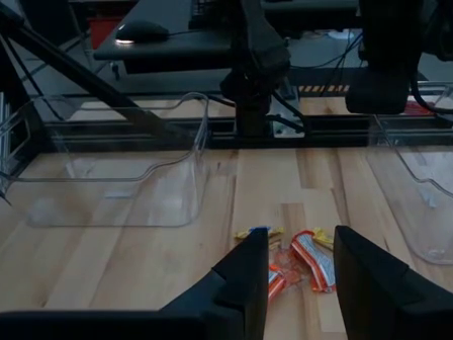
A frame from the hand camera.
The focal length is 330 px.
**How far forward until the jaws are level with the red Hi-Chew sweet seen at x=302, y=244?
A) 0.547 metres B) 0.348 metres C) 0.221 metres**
C) 0.221 metres

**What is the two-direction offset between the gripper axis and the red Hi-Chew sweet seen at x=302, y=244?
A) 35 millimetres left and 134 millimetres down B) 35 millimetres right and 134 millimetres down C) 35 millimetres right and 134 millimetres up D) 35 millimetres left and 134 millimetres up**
B) 35 millimetres right and 134 millimetres down

